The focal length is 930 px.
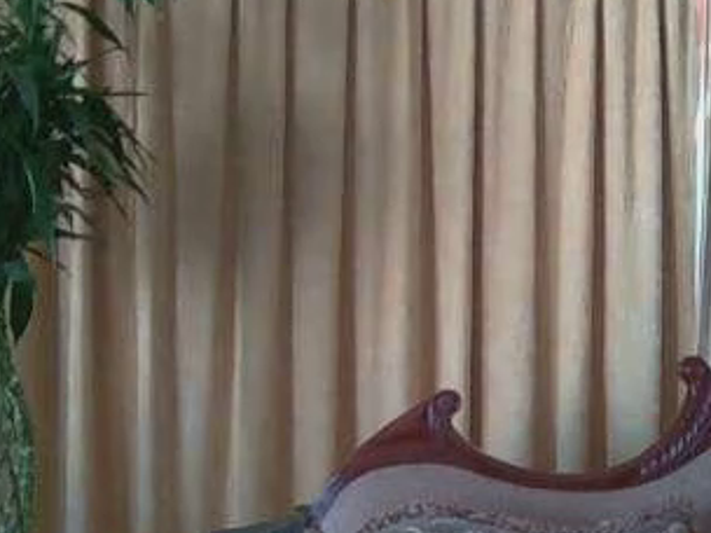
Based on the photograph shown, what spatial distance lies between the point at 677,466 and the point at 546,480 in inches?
11.69

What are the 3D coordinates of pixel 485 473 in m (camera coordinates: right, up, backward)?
(0.289, -0.461, -2.013)

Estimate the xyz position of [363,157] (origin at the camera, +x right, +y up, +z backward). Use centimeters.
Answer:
(2.9, 30.5, -265.0)

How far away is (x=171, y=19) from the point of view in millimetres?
2711

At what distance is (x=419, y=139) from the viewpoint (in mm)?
2634

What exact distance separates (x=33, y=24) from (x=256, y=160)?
739 millimetres

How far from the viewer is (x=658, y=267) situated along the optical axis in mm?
2513

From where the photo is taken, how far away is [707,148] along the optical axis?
99.66 inches

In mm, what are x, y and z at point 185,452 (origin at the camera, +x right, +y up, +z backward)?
(-473, -529, -2662)

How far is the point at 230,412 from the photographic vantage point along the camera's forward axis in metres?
2.68

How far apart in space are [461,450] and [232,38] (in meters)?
1.36

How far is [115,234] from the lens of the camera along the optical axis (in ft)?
8.87

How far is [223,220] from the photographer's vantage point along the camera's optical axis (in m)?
2.68

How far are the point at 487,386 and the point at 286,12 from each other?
3.931 ft

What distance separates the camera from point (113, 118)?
2163mm

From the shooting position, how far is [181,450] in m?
2.66

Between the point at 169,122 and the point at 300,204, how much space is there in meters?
0.43

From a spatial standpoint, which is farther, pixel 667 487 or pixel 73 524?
pixel 73 524

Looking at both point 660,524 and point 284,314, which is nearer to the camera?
point 660,524

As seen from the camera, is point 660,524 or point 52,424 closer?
point 660,524

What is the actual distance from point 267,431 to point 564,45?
1386 millimetres
